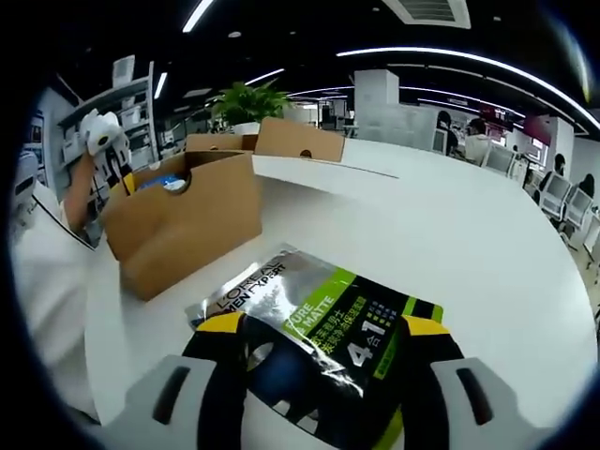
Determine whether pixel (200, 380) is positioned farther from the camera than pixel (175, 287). no
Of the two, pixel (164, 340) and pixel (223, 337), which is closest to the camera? pixel (223, 337)
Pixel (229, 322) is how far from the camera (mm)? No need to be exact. 90 millimeters
